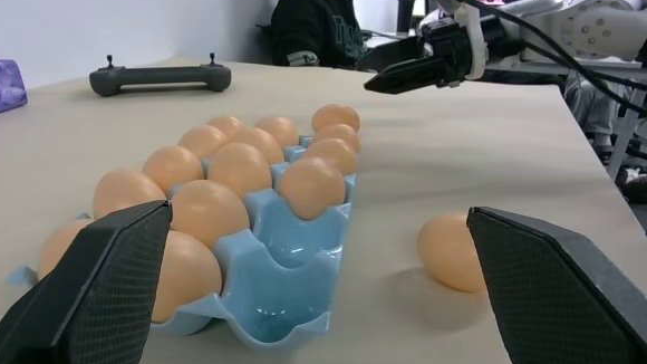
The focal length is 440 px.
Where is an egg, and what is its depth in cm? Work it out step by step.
Position in the image: (314, 188)
Endpoints: (298, 161), (325, 209)
Apparent size = sqrt((325 - 298)**2 + (209 - 161)**2) = 55 px
True size ~ 3.3 cm
Distance from the camera = focal length * true size / apparent size = 440 * 3.3 / 55 = 26.4 cm
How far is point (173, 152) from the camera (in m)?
0.265
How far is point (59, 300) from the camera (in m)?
0.062
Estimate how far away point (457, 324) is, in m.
0.204
